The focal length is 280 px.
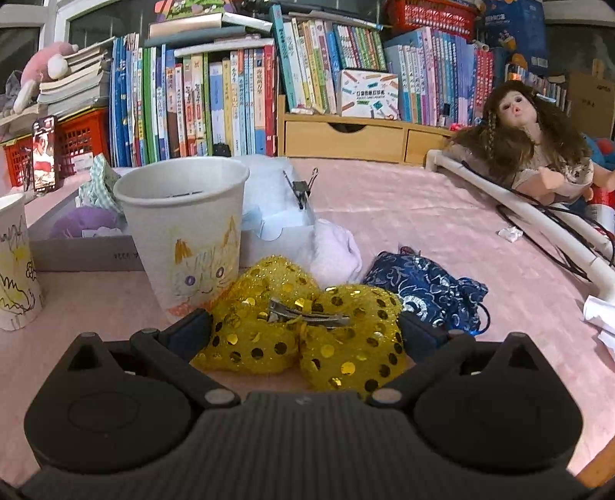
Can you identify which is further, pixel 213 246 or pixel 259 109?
pixel 259 109

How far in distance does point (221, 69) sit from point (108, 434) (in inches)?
23.56

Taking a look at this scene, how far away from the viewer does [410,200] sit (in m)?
0.352

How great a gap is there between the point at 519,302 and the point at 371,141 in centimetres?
41.4

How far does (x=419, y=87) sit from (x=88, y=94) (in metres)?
0.667

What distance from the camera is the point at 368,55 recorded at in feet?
1.625

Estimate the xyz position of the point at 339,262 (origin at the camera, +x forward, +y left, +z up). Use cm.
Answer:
(16.2, -2.0, -1.0)

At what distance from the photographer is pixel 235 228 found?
144 millimetres

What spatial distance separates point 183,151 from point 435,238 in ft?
1.648

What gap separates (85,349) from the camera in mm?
64

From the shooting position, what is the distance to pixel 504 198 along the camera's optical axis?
30.6 centimetres

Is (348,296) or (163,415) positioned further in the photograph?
(348,296)

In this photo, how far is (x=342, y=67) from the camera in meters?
0.507

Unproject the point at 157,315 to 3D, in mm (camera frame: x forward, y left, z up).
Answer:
(164, 95, -46)

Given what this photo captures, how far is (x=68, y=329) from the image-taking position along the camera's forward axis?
14.0 cm

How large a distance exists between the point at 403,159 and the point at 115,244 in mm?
521

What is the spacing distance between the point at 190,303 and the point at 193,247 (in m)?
0.038

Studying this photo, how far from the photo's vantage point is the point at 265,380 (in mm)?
122

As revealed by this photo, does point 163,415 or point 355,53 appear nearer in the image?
point 163,415

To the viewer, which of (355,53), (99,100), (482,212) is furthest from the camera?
(355,53)

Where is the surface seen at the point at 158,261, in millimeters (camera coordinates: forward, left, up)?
(130, 73, -9)

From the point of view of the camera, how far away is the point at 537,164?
0.281m

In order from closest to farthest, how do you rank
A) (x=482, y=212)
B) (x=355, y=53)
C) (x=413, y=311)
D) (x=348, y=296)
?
(x=348, y=296), (x=413, y=311), (x=482, y=212), (x=355, y=53)
